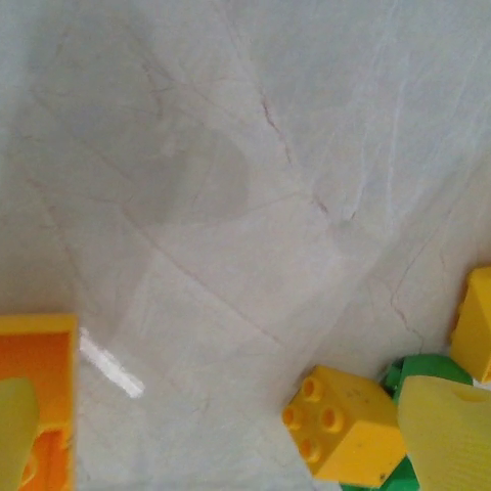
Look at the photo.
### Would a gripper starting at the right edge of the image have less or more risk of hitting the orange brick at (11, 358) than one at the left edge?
Less.

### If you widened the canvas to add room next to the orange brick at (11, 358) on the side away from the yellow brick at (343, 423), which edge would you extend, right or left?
Left.

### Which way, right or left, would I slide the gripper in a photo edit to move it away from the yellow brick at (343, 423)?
Left.

